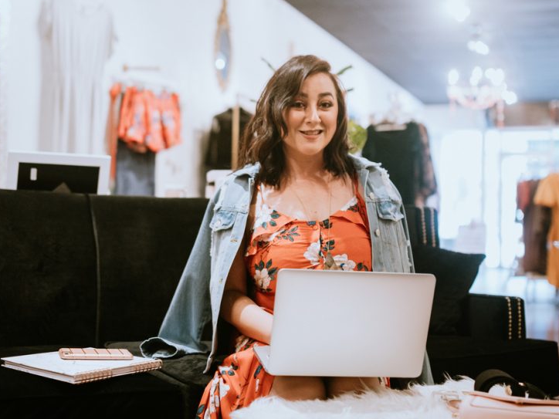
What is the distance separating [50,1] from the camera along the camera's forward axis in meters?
3.98

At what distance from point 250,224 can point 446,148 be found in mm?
11825

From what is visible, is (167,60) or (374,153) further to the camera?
(374,153)

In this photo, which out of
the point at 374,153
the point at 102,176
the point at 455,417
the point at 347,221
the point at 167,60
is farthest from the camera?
the point at 374,153

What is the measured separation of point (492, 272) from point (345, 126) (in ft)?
33.1

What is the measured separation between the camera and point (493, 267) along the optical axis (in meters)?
12.4

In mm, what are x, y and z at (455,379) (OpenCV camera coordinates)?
(586, 566, 2341)

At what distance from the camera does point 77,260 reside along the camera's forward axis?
2666 mm

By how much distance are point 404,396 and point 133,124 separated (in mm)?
3341

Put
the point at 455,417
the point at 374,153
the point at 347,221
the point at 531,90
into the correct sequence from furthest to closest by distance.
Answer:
the point at 531,90 → the point at 374,153 → the point at 347,221 → the point at 455,417

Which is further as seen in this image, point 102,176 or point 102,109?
point 102,109

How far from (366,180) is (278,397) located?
0.72 metres

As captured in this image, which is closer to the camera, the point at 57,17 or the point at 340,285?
the point at 340,285

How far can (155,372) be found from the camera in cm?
208

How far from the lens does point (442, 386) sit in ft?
5.51

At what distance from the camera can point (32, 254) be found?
8.47ft

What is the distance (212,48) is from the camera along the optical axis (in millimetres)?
5597

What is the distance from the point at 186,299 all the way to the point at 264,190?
0.39 metres

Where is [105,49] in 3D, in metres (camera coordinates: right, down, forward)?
(-1.06, -0.98, 4.34)

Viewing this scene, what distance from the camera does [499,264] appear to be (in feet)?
39.3

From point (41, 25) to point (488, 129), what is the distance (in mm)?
10289

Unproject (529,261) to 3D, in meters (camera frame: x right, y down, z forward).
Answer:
(2.65, 0.55, 7.42)

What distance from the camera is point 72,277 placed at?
2.64 metres
